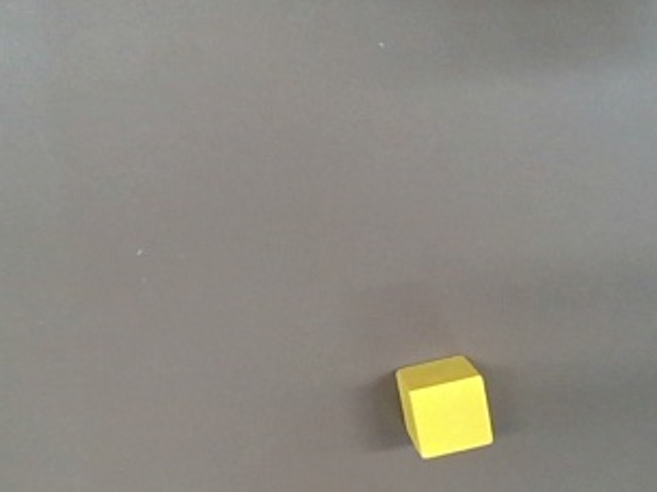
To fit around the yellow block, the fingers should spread 0.055 m.
